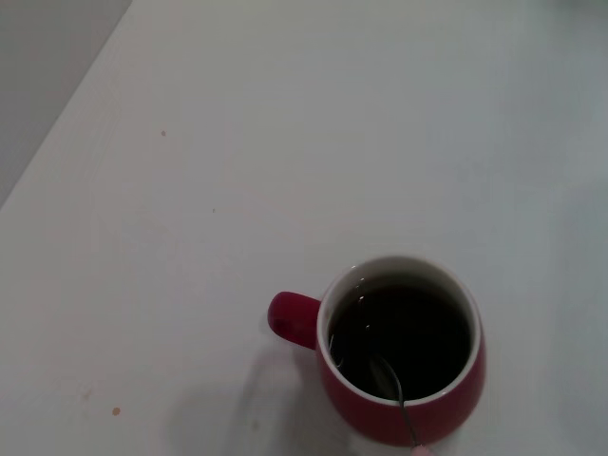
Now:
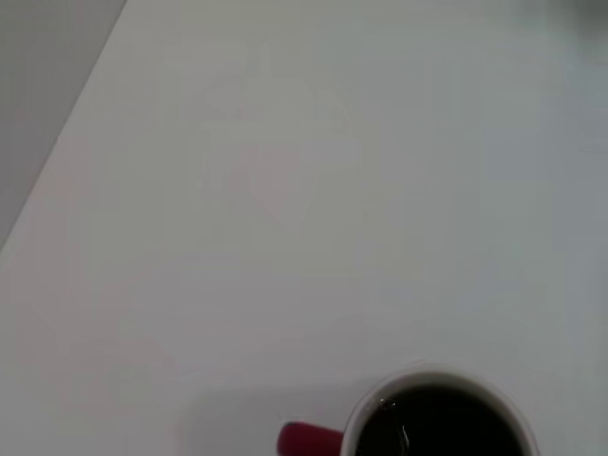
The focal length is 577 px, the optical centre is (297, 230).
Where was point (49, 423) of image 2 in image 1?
[67, 300]
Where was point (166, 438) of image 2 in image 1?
[169, 319]
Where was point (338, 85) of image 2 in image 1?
[352, 38]
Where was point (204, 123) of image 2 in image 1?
[227, 62]
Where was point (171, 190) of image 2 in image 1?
[191, 116]
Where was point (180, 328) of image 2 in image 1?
[189, 232]
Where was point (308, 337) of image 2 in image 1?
[300, 248]
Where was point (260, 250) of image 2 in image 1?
[266, 173]
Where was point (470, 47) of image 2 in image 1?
[474, 14]
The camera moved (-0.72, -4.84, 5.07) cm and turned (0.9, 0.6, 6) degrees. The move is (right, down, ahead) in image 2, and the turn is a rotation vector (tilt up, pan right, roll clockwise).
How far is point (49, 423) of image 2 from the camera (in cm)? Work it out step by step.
Same point in image 1: (67, 300)
Lens distortion: small
With the camera's turn undone = (67, 300) rotated by (-0.9, -0.6, -6) degrees = (69, 334)
Parallax in y = 334 - 423 = -89 px
Pixels from centre = 334 - 230 = 104 px
Depth = (focal length * move down - pixels from centre * move ahead) / parallax = (577 * (-4.84) - 104 * 5.07) / (-89) = (-2792.68 - 527.28) / (-89) = -3319.96 / (-89) = 37.3 cm
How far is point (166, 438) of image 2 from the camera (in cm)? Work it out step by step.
Same point in image 1: (169, 319)
Lens distortion: small
With the camera's turn undone = (169, 319) rotated by (-0.9, -0.6, -6) degrees = (173, 342)
Parallax in y = 342 - 438 = -96 px
Pixels from centre = 342 - 230 = 112 px
Depth = (focal length * move down - pixels from centre * move ahead) / parallax = (577 * (-4.84) - 112 * 5.07) / (-96) = (-2792.68 - 567.84) / (-96) = -3360.52 / (-96) = 35.0 cm
